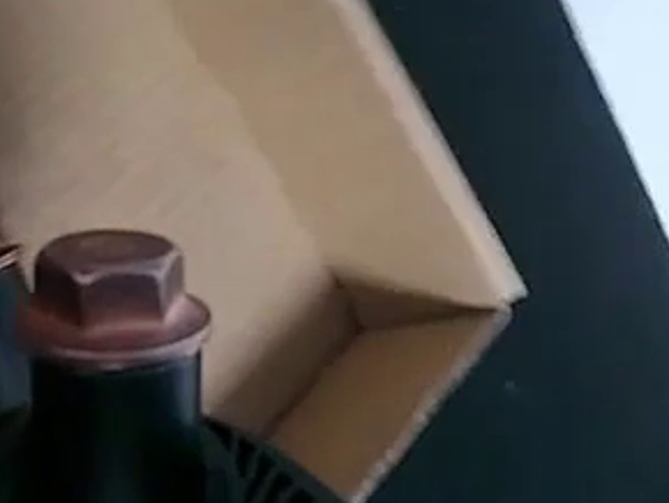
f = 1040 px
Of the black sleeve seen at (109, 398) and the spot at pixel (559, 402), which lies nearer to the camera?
It looks like the black sleeve seen at (109, 398) is nearer.
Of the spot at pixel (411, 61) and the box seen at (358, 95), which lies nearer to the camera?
It looks like the box seen at (358, 95) is nearer.
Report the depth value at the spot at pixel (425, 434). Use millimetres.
That's 275 millimetres.
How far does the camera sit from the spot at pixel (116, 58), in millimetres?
About 218 millimetres from the camera.
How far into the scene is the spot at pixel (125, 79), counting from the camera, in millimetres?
It's about 220 millimetres away.
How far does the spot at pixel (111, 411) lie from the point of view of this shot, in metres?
Close to 0.112 metres.
